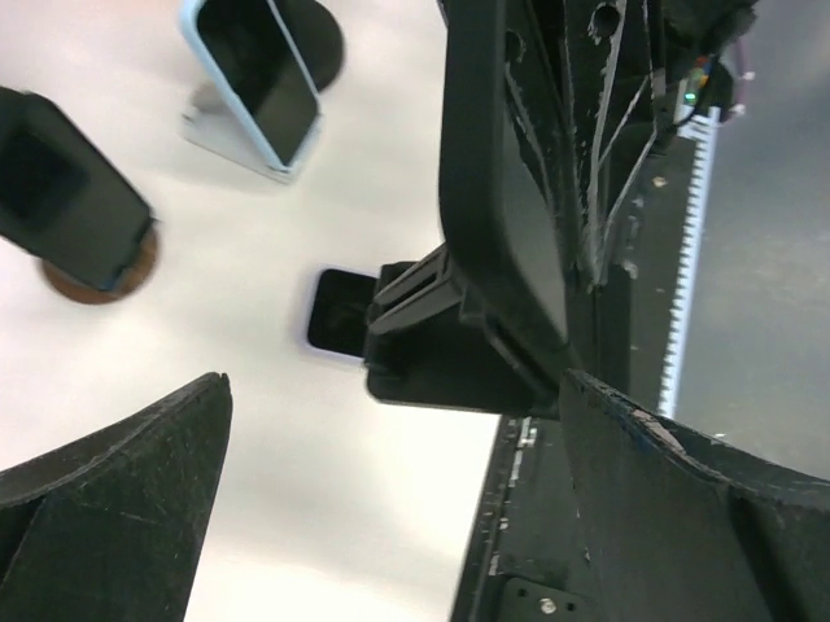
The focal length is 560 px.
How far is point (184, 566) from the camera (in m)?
0.114
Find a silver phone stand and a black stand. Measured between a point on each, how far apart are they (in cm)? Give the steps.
Silver phone stand: pixel (214, 130), depth ≈ 49.2 cm
Black stand: pixel (317, 52), depth ≈ 52.1 cm
Offset across the image ≈ 11.9 cm
Depth offset = 52.1 − 49.2 = 2.9 cm
Total distance = √(offset across the image² + depth offset²) = √(11.9² + 2.9²) = 12.2 cm
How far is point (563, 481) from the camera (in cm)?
46.0
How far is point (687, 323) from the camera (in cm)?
50.9
